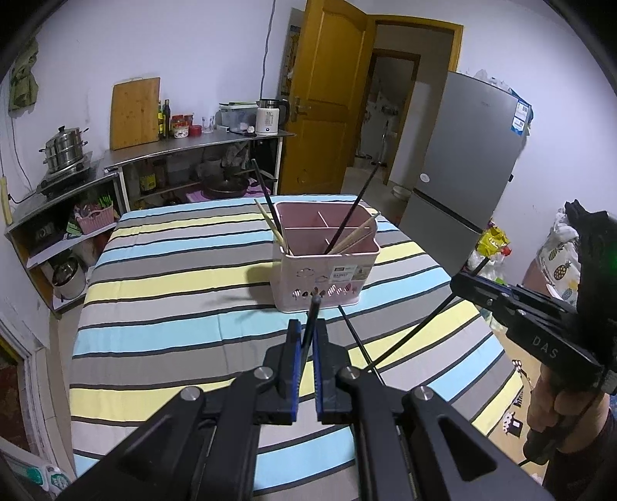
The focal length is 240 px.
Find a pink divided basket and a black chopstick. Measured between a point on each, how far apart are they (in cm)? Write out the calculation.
Pink divided basket: pixel (331, 270), depth ≈ 32.8 cm
Black chopstick: pixel (337, 235), depth ≈ 31.7 cm
Offset in the image plane ≈ 4.8 cm
Depth offset = 32.8 − 31.7 = 1.1 cm
Distance = √(offset in the image plane² + depth offset²) = √(4.8² + 1.1²) = 4.9 cm
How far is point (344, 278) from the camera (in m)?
0.351
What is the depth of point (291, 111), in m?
1.391
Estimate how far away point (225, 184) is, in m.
1.408
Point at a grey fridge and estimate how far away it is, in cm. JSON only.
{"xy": [474, 148], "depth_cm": 86.3}
